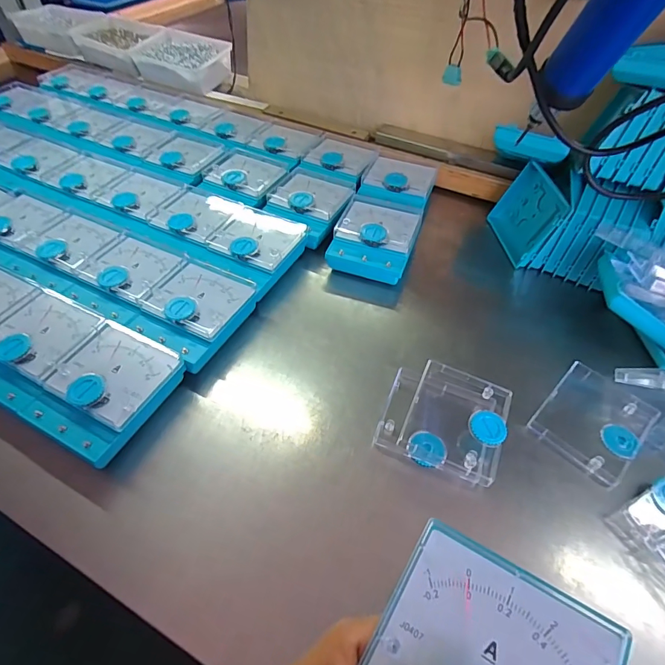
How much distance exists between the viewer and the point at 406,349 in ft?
1.503

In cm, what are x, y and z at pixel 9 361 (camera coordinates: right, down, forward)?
(-30.3, 2.7, 38.8)

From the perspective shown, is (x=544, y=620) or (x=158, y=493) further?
(x=158, y=493)

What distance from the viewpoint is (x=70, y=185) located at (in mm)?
577

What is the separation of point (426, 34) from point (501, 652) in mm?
707

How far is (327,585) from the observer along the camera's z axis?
321mm

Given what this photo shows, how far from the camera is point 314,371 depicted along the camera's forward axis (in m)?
0.437

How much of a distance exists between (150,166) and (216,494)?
1.627ft

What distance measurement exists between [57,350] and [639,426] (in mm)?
564

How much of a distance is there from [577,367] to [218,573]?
0.391m

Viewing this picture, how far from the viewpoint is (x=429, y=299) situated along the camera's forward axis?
0.513 meters

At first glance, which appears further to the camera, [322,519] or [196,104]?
[196,104]

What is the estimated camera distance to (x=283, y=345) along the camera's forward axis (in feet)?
1.498

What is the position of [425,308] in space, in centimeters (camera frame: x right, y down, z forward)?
(11.4, -2.9, 50.7)

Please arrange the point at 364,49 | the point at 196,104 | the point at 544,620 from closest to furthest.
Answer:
1. the point at 544,620
2. the point at 364,49
3. the point at 196,104

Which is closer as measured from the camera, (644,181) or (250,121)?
(644,181)

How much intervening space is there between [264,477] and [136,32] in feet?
3.221

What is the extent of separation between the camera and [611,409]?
414 millimetres

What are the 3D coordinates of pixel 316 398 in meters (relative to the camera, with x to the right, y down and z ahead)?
(-0.016, 0.066, 0.416)

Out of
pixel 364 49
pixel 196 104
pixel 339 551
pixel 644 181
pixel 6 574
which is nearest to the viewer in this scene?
pixel 339 551

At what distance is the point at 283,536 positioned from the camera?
343 millimetres

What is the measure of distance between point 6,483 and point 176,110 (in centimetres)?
61.4

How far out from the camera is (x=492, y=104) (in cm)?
60.7
